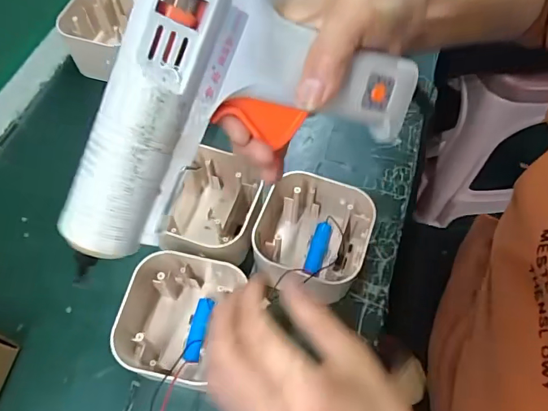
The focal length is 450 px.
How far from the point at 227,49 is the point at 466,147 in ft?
2.968

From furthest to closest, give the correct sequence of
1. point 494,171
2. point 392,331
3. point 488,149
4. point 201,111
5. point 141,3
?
point 494,171 → point 488,149 → point 392,331 → point 201,111 → point 141,3

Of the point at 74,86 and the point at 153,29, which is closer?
the point at 153,29

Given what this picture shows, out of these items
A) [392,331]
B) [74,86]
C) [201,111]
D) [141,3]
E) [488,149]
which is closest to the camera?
[141,3]

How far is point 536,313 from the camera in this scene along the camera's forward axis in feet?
0.841

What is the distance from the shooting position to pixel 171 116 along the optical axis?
20.7cm

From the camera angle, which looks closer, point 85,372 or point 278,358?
point 278,358

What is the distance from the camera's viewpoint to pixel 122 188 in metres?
0.210

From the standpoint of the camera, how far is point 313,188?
388 millimetres

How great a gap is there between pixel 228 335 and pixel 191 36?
147 mm

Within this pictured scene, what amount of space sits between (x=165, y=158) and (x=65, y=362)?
0.234 m

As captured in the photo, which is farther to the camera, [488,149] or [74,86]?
[488,149]

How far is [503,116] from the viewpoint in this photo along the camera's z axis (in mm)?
900

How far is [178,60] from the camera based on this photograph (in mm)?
203

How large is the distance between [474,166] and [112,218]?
0.966m

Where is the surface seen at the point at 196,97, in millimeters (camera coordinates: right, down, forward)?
(-37, -52, 213)

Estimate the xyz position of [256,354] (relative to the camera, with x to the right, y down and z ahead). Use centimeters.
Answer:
(-0.8, 7.2, 21.7)

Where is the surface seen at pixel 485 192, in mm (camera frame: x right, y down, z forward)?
(506, -30, 1067)

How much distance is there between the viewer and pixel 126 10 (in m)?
0.507

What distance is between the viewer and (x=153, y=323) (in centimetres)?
37.4

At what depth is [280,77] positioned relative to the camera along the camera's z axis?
231mm

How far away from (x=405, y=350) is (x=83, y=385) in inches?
17.56

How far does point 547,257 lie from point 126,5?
1.580ft
